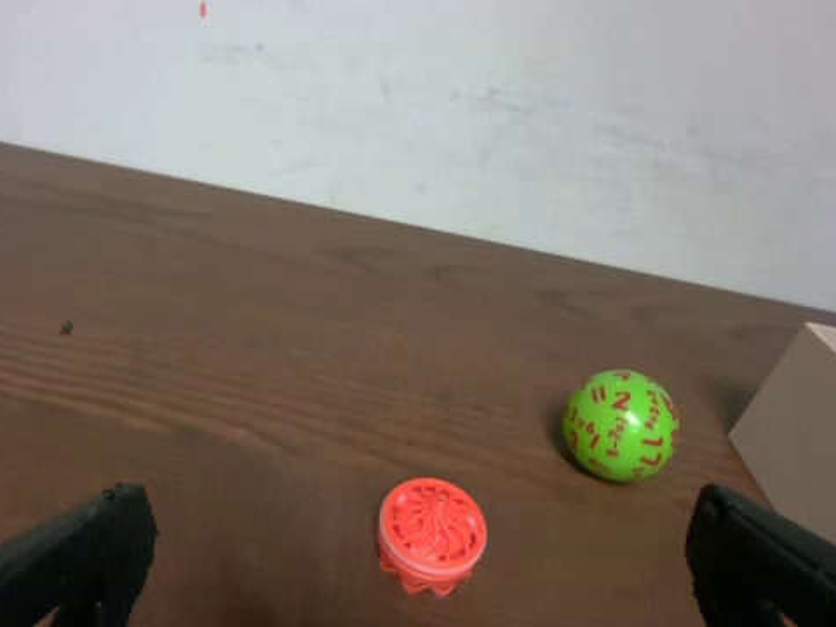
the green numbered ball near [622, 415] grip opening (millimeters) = 60
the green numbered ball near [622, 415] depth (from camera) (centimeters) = 31.6
